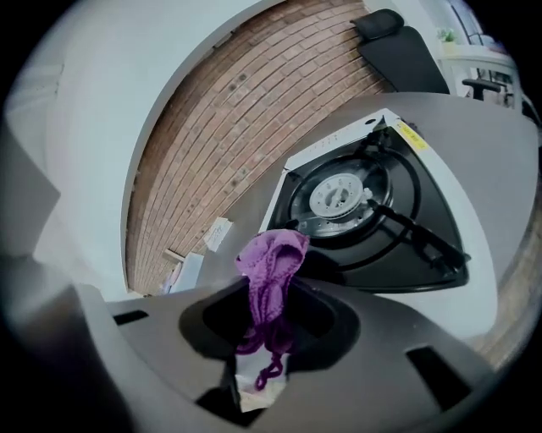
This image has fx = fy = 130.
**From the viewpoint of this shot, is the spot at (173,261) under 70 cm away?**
nope

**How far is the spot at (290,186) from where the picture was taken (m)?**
0.235 m

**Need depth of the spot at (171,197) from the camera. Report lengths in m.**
0.778 m

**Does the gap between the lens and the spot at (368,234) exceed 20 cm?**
nope

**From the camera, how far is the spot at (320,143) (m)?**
0.247 m

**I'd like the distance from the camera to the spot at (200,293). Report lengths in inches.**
2.4 in

